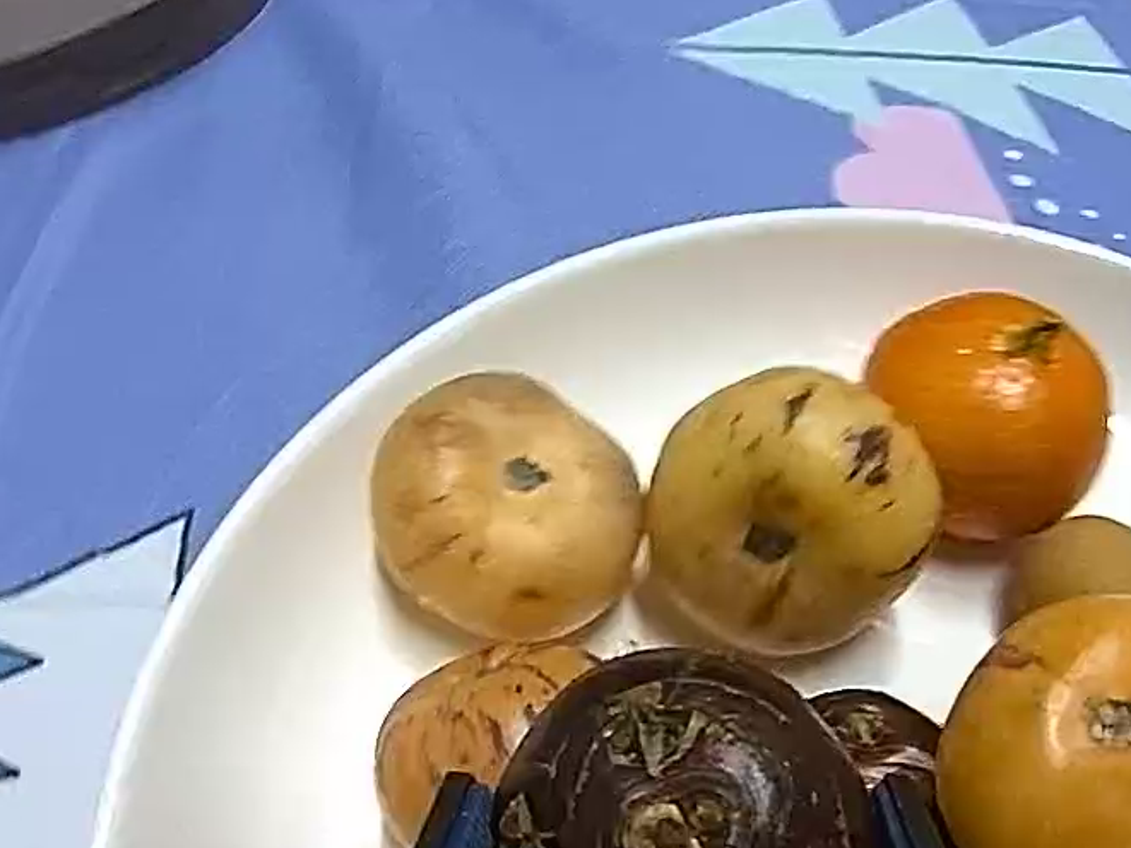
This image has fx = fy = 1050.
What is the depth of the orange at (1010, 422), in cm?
18.4
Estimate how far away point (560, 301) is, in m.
0.191
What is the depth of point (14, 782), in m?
0.166
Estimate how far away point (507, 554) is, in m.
0.158
